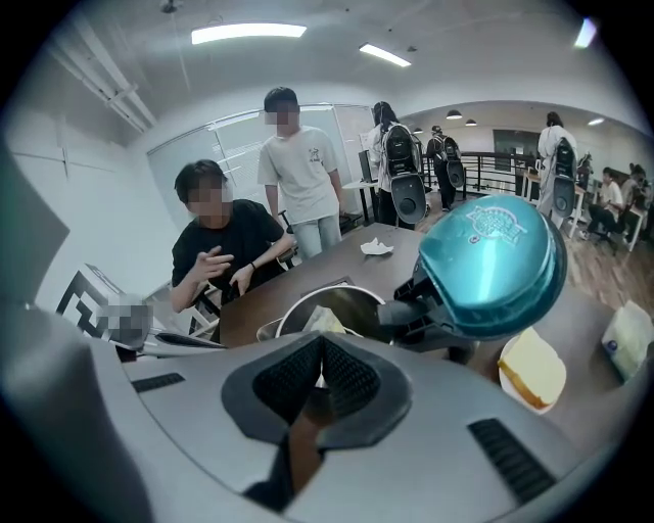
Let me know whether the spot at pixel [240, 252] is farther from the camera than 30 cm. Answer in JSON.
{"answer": true}
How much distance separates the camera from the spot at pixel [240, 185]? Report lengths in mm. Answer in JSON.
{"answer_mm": 2052}
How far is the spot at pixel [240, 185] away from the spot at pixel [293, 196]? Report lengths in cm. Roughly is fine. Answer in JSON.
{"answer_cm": 176}
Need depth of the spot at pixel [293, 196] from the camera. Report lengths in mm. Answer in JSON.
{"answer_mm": 909}
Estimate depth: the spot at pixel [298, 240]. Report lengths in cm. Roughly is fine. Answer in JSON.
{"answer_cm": 105}
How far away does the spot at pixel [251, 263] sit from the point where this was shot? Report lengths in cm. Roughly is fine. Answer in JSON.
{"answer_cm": 68}
